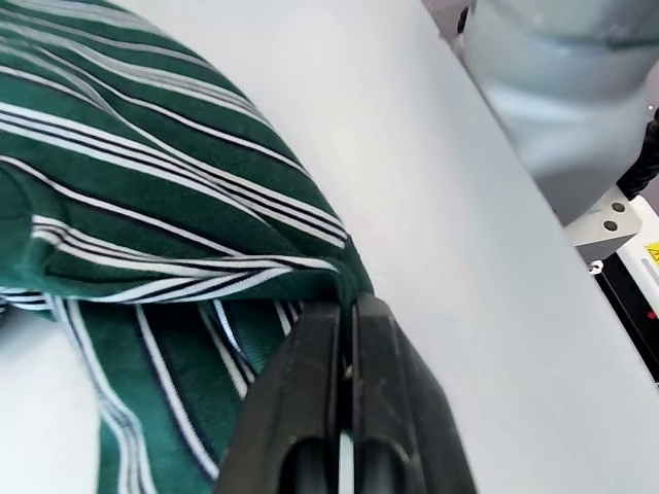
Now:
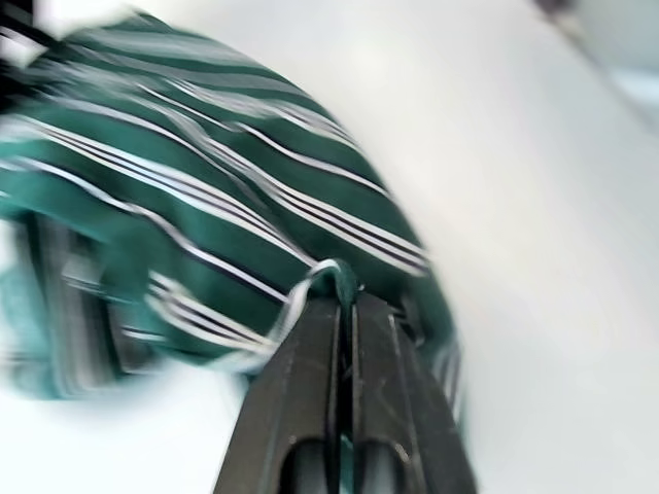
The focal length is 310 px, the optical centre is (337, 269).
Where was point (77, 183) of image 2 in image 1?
out of view
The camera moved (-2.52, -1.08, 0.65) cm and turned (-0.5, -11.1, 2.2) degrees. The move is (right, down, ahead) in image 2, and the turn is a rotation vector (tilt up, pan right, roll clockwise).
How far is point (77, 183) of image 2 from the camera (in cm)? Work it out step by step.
Match in image 1: out of view, so can't triangulate
Depth by eye ~ 11.9 cm
